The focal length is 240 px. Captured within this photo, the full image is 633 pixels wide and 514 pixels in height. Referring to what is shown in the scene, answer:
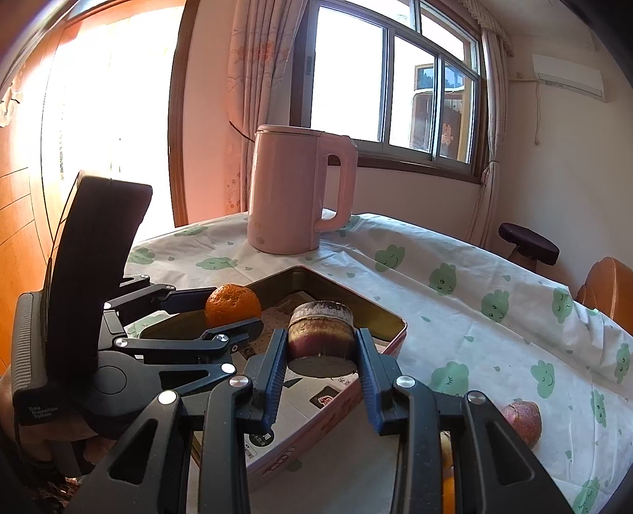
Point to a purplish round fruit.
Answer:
[522, 421]

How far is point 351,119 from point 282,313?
1301 mm

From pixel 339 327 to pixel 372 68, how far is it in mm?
1589

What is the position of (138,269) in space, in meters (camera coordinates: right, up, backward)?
(-0.288, 0.004, -0.309)

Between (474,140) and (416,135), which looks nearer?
(416,135)

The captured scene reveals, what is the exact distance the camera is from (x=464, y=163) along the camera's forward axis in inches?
66.59

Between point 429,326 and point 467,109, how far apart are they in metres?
2.299

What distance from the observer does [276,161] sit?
13.68 inches

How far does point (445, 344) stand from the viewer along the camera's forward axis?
0.789ft

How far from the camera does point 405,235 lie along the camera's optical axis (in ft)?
1.275

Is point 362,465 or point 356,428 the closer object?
point 362,465

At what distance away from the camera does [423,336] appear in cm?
25.3

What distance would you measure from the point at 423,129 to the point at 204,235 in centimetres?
170.5

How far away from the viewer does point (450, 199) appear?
5.557 feet

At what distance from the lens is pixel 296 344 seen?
104 millimetres

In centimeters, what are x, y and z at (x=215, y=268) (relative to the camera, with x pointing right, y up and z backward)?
(-16.1, 0.6, -35.4)

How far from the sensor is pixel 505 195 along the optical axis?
68.99 inches

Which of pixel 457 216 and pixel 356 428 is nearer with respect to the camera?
pixel 356 428
